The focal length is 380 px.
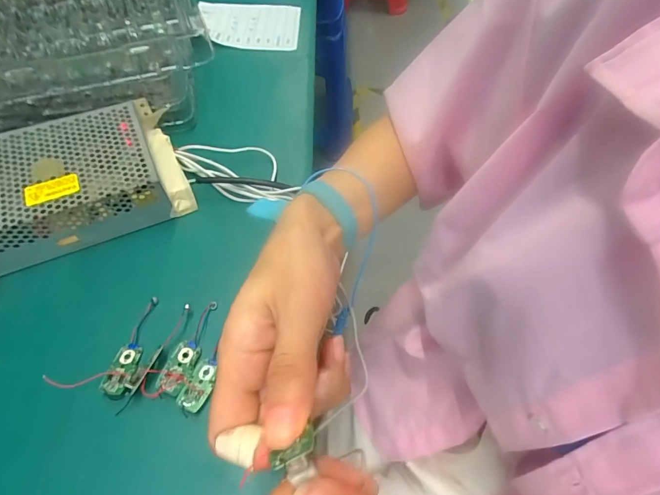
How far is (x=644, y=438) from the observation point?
18.0 cm

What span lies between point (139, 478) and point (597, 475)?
277mm

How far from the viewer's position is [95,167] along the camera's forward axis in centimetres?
32.0

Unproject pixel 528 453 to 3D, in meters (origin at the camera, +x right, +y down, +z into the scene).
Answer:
(0.121, 0.126, 0.235)

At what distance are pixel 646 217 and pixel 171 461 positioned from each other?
29.6 centimetres

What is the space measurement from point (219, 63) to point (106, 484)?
434mm

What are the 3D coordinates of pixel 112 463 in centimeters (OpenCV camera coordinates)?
(-14.8, 14.7, 26.2)

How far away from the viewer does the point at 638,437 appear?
18.2cm

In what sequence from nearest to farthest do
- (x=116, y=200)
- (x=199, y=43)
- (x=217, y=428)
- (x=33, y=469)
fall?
1. (x=217, y=428)
2. (x=33, y=469)
3. (x=116, y=200)
4. (x=199, y=43)

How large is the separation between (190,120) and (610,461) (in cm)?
43.1

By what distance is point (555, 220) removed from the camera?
19.5cm

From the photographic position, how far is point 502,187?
23.0cm

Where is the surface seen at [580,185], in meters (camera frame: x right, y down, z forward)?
(0.119, -0.029, 0.182)

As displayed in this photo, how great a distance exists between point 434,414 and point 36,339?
342mm

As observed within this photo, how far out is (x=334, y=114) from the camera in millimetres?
1387

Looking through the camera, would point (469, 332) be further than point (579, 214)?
Yes

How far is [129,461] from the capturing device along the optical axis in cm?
26.3

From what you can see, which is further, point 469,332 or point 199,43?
point 199,43

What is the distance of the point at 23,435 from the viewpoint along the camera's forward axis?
0.266 meters

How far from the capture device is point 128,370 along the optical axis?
0.927 ft

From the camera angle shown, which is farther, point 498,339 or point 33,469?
point 33,469

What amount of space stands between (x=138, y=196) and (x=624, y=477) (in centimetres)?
36.8

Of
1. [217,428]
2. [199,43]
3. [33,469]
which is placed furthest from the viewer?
[199,43]
